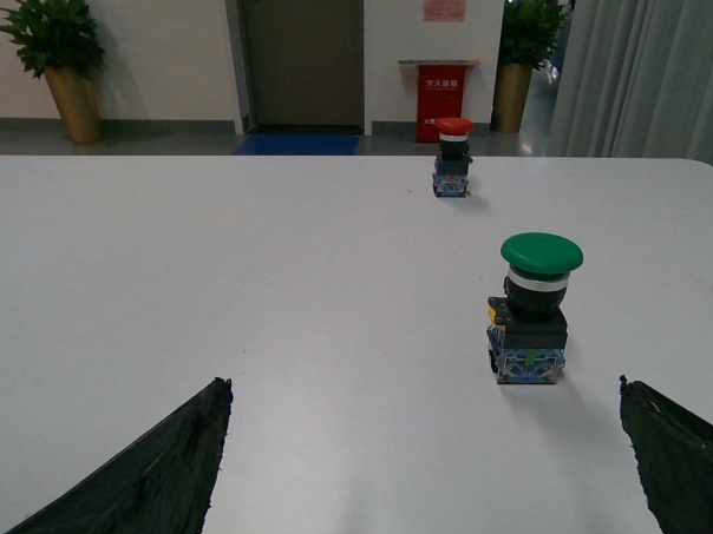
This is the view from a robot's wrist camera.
Q: Where does the green button at pixel (537, 309) sit laterally compared with the fingertips, in millimetres?
A: right 68 millimeters
Q: What's the approach distance from the fingertips to the green button at pixel (537, 309), in millimetres?
A: 114 millimeters
